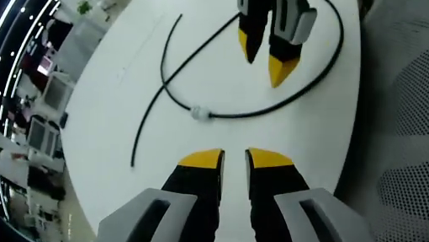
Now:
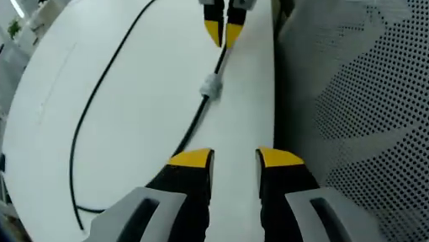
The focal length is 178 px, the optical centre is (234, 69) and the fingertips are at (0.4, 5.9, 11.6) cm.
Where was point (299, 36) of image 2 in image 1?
[379, 27]
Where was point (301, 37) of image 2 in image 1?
[380, 28]
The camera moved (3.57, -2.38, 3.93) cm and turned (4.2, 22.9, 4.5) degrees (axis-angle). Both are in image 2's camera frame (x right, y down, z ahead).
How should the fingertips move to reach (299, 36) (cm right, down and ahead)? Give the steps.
Match in image 1: (379, 27)
Lens distortion: too large to triangulate
Depth by eye ≈ 21.8 cm
Right of the camera ≈ 8.5 cm
Down from the camera ≈ -4.3 cm
From the fingertips = (right, down, depth) − fingertips = (8.5, -4.3, 21.8) − (0.4, 5.9, 11.6) = (8.1, -10.2, 10.2) cm
Between the fingers? no
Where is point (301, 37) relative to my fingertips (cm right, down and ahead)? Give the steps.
Match in image 1: (380, 28)
Lens distortion: too large to triangulate
Depth by eye ≈ 21.4 cm
Right of the camera ≈ 8.6 cm
Down from the camera ≈ -4.1 cm
From the fingertips = (right, down, depth) − fingertips = (8.6, -4.1, 21.4) − (0.4, 5.9, 11.6) = (8.2, -10.0, 9.8) cm
Between the fingers? no
